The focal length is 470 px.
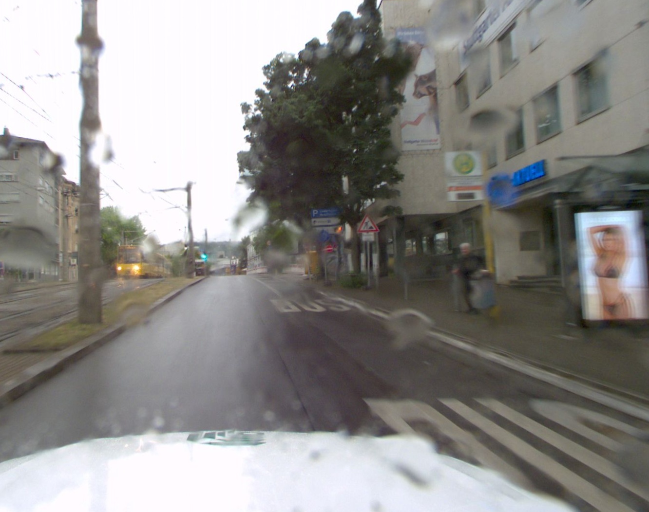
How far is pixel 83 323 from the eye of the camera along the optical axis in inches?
341

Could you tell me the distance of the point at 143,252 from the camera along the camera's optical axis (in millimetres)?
45063

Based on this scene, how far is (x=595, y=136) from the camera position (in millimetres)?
14935

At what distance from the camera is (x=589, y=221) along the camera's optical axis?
8537mm

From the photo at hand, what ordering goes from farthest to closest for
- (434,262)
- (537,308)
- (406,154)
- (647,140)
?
(434,262)
(406,154)
(647,140)
(537,308)

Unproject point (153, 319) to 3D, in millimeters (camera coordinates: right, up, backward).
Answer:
(-4249, -1548, -11043)

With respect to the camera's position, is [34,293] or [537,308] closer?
[537,308]

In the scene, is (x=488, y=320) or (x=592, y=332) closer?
(x=592, y=332)

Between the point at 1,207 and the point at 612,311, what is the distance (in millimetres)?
59949

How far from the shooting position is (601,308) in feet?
27.8

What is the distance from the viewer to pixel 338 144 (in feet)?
64.0

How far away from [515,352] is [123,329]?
6926mm

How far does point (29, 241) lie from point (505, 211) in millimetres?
52382

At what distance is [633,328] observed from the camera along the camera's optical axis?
847 cm

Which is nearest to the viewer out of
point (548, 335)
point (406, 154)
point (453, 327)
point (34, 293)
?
point (548, 335)

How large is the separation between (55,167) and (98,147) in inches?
2559

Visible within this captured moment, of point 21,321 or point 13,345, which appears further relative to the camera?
point 21,321

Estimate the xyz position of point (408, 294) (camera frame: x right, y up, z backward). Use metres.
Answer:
(2.39, -1.18, -15.64)

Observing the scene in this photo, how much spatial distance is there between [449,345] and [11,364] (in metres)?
6.71

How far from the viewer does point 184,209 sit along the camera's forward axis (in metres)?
36.1

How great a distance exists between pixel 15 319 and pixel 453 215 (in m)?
20.2

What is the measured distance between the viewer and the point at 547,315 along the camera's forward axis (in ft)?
35.1

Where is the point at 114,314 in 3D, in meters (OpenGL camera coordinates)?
(-4.89, -1.36, -10.22)
